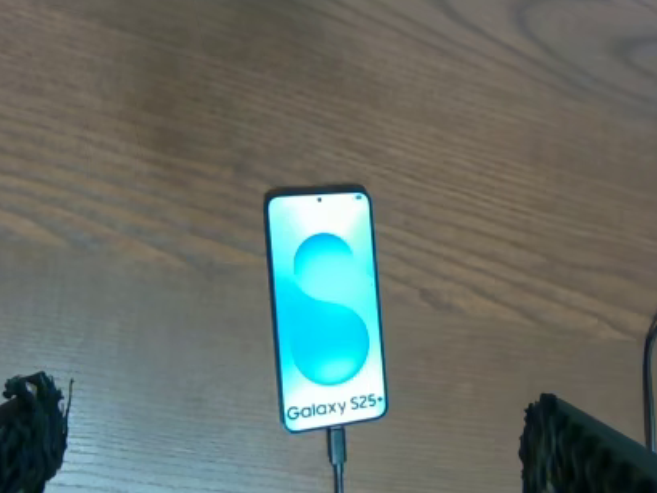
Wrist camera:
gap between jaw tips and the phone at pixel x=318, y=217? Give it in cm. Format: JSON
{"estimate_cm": 26.5}
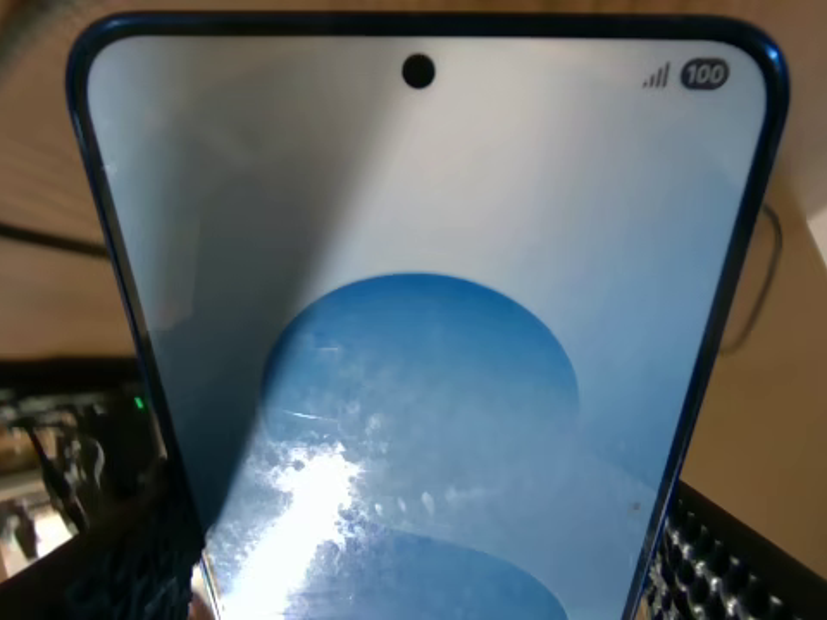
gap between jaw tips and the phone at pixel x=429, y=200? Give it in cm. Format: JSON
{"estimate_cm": 5.6}
